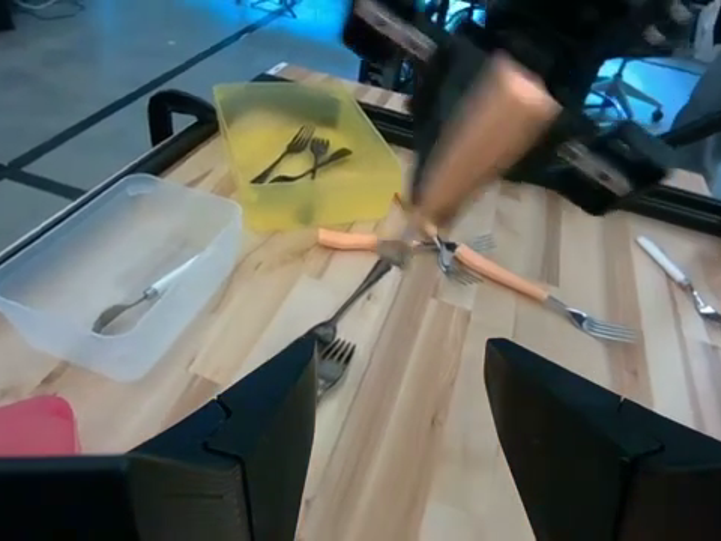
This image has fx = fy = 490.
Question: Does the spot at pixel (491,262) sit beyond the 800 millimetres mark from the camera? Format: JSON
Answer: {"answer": false}

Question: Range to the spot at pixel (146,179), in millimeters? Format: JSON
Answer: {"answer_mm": 480}

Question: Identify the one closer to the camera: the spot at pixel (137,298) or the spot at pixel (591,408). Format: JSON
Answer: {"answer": "spot at pixel (591,408)"}

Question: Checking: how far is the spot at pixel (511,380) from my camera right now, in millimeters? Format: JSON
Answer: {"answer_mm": 91}

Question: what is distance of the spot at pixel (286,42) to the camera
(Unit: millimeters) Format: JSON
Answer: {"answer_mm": 3250}

